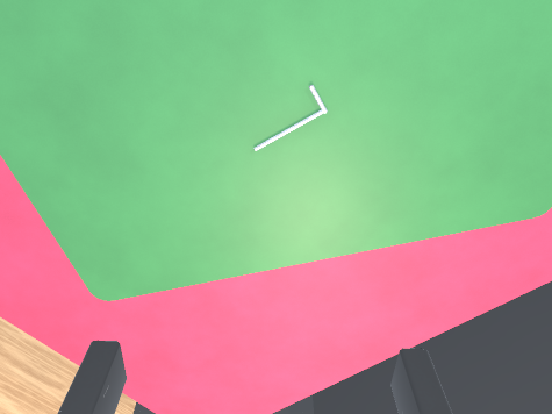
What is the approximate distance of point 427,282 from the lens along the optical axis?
370 mm

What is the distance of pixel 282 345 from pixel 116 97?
0.877 feet

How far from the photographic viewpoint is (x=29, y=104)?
0.285m

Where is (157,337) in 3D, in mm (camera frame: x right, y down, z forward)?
(-112, 124, 407)

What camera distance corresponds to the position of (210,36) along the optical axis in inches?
10.35

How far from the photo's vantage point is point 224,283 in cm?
37.0

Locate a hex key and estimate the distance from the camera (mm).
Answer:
(300, 123), 290 mm

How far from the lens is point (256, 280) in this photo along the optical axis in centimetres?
36.9

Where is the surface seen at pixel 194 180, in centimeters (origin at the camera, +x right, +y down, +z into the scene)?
(-6.0, -1.9, 31.6)

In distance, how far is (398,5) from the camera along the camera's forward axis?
25.4 centimetres

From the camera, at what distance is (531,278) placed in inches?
14.51

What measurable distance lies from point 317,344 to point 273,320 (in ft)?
0.175

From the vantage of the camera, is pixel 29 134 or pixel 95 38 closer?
pixel 95 38

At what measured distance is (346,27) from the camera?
10.26 inches

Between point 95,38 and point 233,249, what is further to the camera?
point 233,249

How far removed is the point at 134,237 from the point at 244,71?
0.526ft

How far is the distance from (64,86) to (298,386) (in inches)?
13.82
